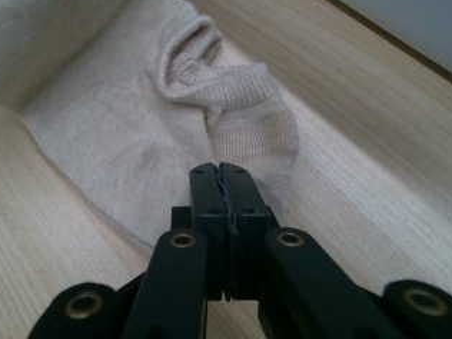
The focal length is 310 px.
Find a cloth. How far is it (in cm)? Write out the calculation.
Position in the image: (140, 113)
Edge pixels: (64, 173), (204, 16)
Apparent size = sqrt((204 - 64)^2 + (173 - 16)^2) = 210 px
Real size: about 8.4 cm
Depth = focal length * real size / apparent size = 310 * 8.4 / 210 = 12.4 cm
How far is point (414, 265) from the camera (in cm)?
10.3
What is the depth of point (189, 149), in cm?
11.1
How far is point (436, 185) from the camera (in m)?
0.110
